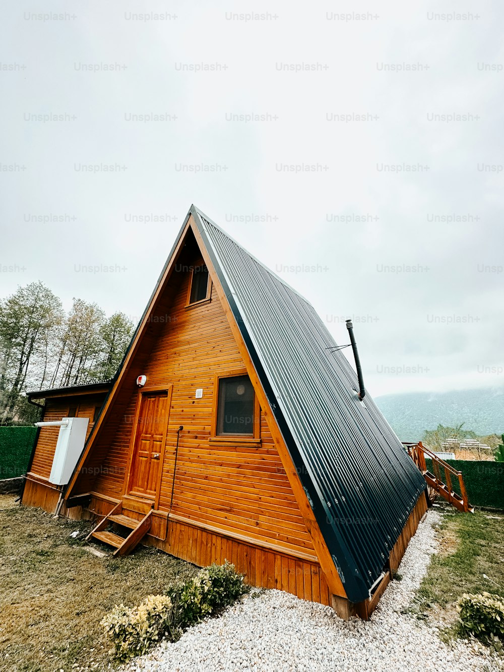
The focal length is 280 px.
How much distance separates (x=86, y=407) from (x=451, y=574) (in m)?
8.64

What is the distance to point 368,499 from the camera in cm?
377

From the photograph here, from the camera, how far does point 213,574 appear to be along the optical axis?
3.28 metres

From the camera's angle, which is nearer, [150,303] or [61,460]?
[150,303]

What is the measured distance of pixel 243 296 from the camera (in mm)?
4582

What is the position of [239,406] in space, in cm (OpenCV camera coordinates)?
(-20, 113, 446)

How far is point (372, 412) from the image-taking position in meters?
7.63

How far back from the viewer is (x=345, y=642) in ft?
8.50

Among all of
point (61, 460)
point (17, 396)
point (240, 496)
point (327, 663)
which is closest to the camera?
point (327, 663)

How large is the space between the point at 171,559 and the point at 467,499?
957cm

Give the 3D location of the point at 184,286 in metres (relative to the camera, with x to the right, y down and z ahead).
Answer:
(-1.49, -1.11, 6.16)

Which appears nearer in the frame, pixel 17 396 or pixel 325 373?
pixel 325 373

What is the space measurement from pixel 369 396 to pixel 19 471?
577 inches

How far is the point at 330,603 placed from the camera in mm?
3049

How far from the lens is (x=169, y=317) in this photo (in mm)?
6156

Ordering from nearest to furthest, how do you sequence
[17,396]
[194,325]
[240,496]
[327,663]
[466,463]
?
1. [327,663]
2. [240,496]
3. [194,325]
4. [466,463]
5. [17,396]

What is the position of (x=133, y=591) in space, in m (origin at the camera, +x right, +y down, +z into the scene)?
(-1.51, 3.27, 3.55)

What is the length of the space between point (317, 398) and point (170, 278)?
3845 mm

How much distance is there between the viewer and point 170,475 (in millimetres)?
5035

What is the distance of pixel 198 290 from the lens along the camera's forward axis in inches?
236

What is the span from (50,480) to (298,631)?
6.79 metres

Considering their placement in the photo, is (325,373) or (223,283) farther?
(325,373)

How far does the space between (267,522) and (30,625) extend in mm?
2733
